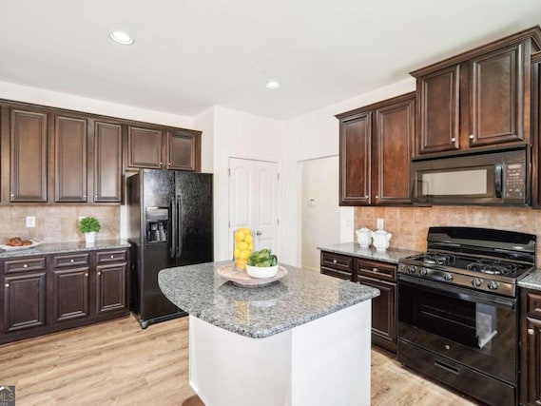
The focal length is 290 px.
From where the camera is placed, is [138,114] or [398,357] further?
[138,114]

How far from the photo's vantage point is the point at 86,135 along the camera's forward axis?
3.37 m

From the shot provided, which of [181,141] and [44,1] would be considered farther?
[181,141]

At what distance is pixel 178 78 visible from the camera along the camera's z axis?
120 inches

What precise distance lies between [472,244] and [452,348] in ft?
3.01

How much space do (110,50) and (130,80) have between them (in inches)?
24.3

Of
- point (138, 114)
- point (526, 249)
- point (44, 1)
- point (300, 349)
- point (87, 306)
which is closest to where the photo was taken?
point (300, 349)

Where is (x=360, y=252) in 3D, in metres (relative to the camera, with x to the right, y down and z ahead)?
(0.91, 0.50, 2.98)

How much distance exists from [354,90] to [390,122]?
77cm

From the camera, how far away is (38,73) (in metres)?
2.87

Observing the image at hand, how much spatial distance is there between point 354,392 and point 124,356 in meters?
2.16

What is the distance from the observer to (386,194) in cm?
300

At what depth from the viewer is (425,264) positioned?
7.77 feet

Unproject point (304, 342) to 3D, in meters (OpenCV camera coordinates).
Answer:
(0.15, 0.64, 1.32)

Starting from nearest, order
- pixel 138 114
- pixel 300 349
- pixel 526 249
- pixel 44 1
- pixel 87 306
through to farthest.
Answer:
pixel 300 349
pixel 44 1
pixel 526 249
pixel 87 306
pixel 138 114

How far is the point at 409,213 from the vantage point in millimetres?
3154

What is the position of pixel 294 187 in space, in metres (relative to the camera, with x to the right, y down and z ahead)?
(0.37, -0.24, 4.64)

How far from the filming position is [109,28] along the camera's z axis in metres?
2.14

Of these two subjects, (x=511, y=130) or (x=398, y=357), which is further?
(x=398, y=357)

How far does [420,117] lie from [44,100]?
13.4 feet

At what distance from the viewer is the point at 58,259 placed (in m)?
3.01

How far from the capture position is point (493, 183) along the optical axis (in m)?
2.24

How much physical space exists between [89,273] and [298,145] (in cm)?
325
